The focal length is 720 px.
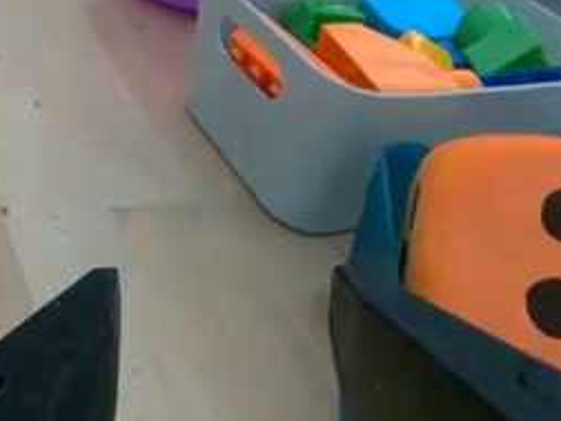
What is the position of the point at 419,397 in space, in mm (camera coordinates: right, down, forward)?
(14, 20, 81)

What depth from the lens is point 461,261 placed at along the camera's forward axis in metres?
0.224

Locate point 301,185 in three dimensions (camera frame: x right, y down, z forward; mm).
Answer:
(8, -11, 321)

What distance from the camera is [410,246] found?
236 mm

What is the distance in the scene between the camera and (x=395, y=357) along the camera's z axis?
0.086 metres

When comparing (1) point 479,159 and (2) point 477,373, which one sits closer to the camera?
(2) point 477,373

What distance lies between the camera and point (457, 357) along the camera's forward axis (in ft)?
0.257

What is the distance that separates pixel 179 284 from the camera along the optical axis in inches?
11.42

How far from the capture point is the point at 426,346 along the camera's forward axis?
0.081 m

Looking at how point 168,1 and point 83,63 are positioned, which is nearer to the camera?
point 83,63

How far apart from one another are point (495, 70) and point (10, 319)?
0.833ft

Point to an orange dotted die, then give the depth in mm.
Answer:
[544, 277], 222 mm

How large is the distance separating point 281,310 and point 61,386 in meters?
0.234

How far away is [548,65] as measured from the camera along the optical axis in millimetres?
409

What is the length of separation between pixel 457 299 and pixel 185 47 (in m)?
0.281

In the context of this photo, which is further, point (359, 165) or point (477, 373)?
point (359, 165)

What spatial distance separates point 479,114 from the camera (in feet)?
1.056

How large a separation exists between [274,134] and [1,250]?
0.418 ft
